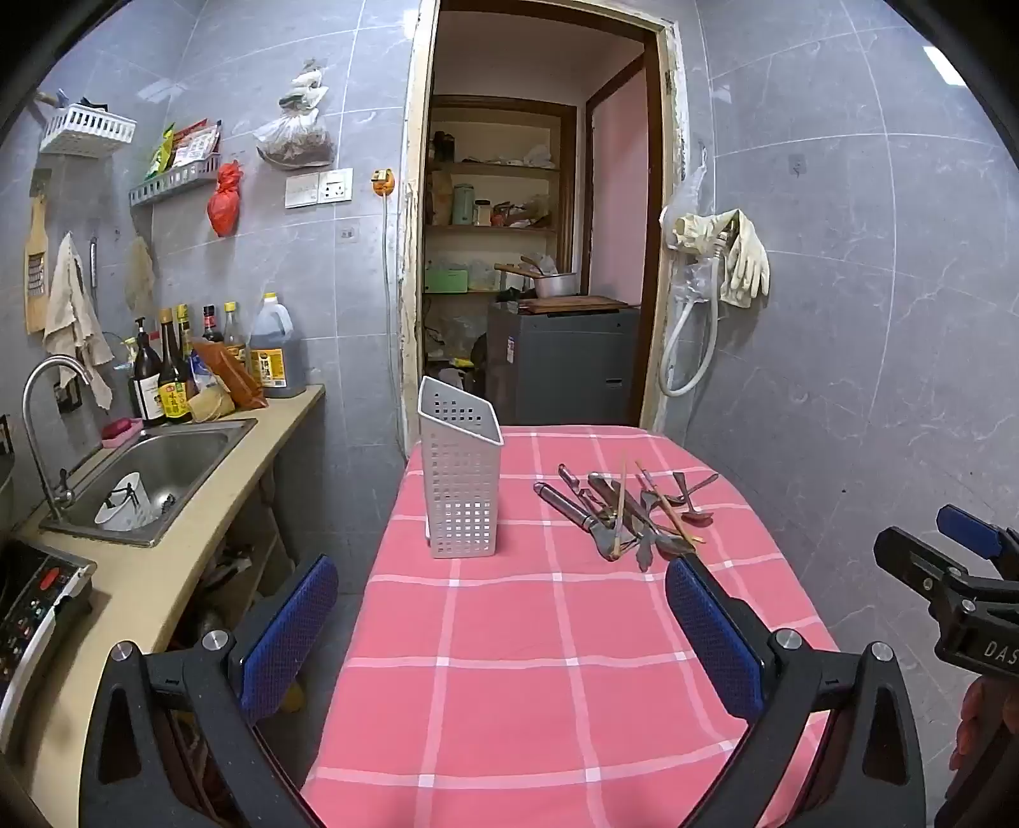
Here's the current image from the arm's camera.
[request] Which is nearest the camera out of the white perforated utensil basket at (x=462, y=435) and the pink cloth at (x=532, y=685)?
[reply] It's the pink cloth.
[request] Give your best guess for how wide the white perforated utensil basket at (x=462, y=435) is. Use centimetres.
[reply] About 7.1 centimetres.
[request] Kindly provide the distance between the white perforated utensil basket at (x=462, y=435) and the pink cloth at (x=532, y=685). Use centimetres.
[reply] ~21.9 centimetres
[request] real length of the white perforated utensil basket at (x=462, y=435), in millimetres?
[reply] around 188 millimetres
